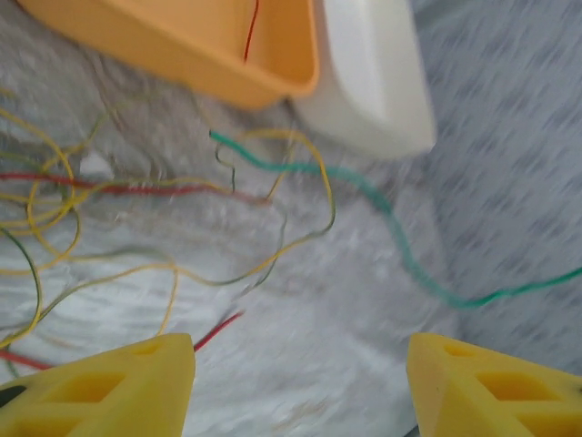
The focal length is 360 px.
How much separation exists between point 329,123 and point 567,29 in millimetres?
509

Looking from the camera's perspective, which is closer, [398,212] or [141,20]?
[141,20]

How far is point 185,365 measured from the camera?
8.8 centimetres

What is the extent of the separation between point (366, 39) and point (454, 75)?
0.228 metres

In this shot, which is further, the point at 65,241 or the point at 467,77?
the point at 467,77

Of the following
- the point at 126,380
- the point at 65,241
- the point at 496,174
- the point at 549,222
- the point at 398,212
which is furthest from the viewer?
the point at 496,174

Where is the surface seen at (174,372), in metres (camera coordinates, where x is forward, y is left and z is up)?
(0.081, 0.028, -0.035)

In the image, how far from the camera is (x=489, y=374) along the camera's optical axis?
0.070m

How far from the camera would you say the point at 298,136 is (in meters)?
0.413

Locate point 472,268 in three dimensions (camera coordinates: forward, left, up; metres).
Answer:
(0.679, -0.339, -0.094)

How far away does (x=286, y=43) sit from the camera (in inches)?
14.21

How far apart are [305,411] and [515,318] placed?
19.11 inches

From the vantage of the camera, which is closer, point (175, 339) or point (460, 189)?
point (175, 339)

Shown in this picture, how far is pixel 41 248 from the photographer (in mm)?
206

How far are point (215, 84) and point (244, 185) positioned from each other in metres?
0.092

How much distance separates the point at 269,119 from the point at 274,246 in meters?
0.137

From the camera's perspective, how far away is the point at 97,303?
221 mm

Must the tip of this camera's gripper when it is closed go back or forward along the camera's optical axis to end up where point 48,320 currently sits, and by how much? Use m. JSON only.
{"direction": "forward", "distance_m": 0.107}

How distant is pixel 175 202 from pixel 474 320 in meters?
0.621

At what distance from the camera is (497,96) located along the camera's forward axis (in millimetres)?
663

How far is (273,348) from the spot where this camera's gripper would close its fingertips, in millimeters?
237

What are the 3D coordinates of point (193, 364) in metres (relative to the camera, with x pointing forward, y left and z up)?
(0.095, 0.027, -0.039)

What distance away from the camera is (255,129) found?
1.187 ft

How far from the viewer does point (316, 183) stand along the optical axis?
419 mm

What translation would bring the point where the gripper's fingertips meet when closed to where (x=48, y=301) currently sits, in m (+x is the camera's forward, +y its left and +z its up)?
(0.109, 0.143, -0.012)

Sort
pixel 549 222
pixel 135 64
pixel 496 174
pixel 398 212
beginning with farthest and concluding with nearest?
pixel 496 174 > pixel 549 222 > pixel 398 212 > pixel 135 64

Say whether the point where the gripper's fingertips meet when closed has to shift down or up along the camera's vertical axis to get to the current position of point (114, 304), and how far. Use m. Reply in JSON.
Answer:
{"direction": "down", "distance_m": 0.020}
